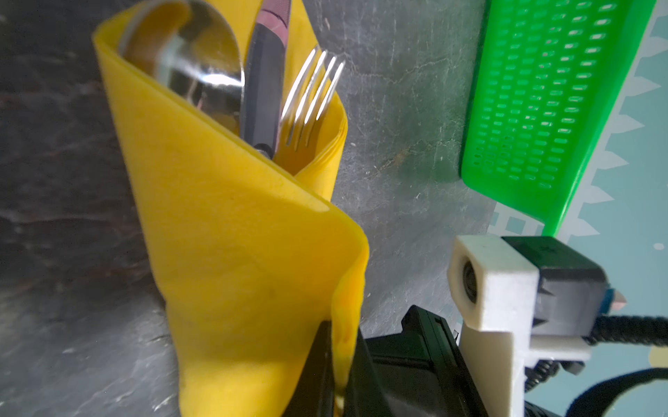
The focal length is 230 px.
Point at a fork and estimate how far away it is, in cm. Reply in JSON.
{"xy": [304, 119], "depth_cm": 10.6}
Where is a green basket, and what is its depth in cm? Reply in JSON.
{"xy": [560, 49], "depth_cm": 17.0}
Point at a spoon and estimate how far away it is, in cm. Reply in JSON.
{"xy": [177, 42], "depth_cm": 6.6}
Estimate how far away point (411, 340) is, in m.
0.139
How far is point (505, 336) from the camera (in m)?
0.098
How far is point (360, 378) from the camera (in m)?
0.064
